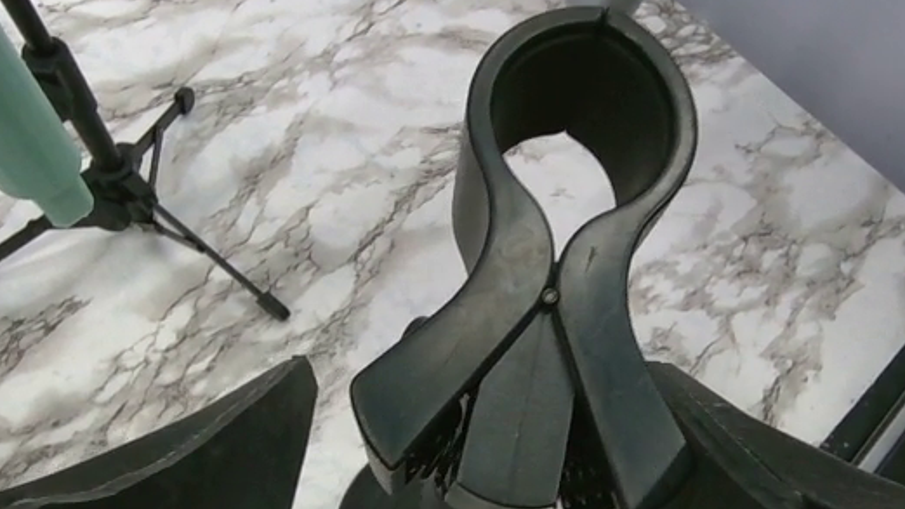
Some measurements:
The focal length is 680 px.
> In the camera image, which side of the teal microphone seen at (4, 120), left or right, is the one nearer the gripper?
right
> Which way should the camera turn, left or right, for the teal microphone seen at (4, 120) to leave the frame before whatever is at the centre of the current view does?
right
